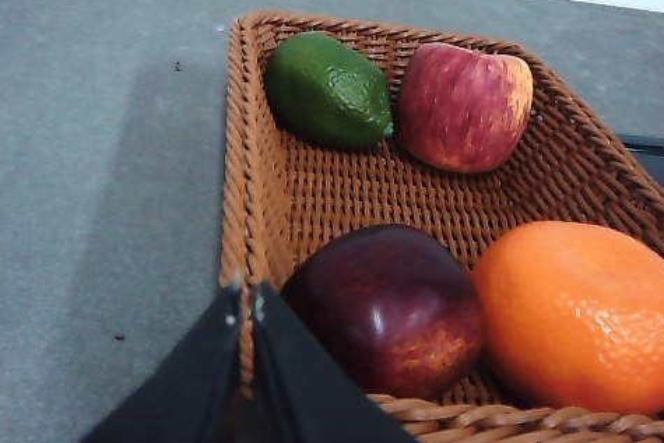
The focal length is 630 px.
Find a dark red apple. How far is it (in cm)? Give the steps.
Pixel: (390, 308)
Endpoints: (335, 239), (456, 381)
Size in the image = √((456 - 335)² + (381 - 239)²) = 187 px
Actual size ≈ 5.9 cm
Depth = focal length × actual size / size in the image = 630 × 5.9 / 187 = 19.9 cm
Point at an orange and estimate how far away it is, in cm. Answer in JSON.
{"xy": [580, 313], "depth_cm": 20.9}
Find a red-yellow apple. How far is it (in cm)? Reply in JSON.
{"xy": [463, 108], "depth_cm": 33.3}
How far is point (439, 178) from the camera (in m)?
0.367
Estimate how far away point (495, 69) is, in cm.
33.3
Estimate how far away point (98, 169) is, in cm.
34.8
